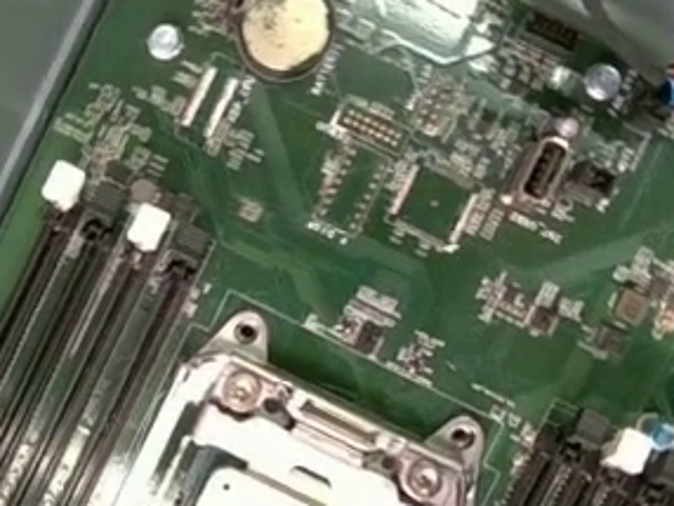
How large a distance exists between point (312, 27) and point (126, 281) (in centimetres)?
7.1

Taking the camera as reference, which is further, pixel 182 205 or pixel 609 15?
pixel 609 15

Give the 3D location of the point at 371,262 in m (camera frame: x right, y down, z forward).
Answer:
(0.007, 0.002, 0.219)

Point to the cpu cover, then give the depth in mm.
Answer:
(316, 431), 211 mm

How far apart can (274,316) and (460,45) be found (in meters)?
0.076

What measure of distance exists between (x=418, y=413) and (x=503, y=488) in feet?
0.087

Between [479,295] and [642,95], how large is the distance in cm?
5.9

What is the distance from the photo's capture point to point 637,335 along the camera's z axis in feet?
0.734

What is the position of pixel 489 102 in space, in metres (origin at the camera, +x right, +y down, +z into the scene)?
(0.034, -0.035, 0.222)

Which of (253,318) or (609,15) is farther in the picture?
(609,15)

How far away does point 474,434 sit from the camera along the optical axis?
219 mm

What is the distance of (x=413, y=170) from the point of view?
0.723 feet

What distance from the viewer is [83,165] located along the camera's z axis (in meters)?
0.214

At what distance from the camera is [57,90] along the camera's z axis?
212mm

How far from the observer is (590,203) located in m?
0.223

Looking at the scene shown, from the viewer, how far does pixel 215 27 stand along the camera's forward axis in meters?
0.217

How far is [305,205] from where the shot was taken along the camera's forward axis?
218 mm
